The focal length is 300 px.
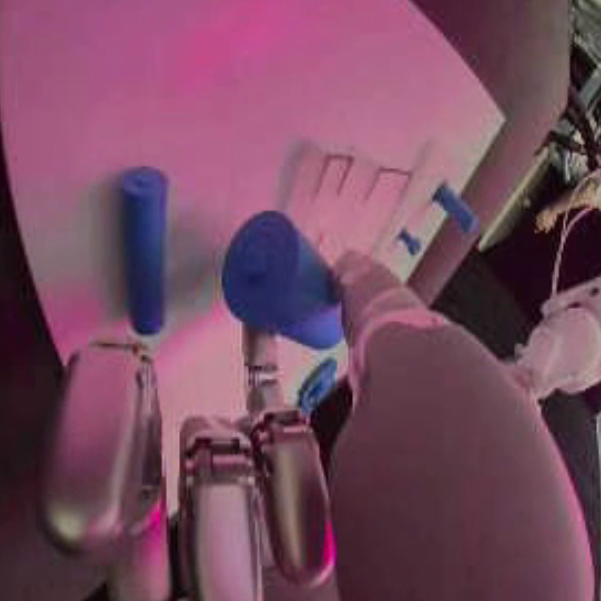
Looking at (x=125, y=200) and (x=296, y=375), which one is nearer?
(x=125, y=200)

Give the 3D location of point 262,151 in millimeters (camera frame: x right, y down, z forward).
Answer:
(-16, -49, 119)

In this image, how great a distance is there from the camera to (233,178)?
11.7cm

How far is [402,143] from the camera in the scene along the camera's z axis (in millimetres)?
179

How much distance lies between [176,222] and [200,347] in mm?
69

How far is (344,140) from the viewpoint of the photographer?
0.147m

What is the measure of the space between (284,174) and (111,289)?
0.081 metres

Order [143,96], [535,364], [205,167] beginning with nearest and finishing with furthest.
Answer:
[143,96]
[205,167]
[535,364]

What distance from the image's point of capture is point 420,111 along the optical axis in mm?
170

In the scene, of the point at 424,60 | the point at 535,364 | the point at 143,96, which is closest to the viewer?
the point at 143,96

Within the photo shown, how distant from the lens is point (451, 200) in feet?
0.783

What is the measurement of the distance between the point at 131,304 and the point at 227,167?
53 millimetres

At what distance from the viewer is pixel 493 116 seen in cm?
24.6

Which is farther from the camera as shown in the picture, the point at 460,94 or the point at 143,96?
the point at 460,94

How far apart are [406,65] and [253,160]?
93 millimetres

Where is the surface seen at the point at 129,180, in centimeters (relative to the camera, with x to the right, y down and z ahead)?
(-5.0, -3.0, 8.0)

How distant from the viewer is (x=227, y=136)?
0.104 m

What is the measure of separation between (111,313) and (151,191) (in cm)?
5.1

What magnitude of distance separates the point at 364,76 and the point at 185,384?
0.533ft

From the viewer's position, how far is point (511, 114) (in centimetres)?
27.7

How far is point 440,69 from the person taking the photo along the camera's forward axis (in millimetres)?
156

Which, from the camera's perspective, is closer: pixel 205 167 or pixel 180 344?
pixel 205 167

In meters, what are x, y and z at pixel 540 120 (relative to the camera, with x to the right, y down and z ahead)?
(0.383, -0.268, 0.380)
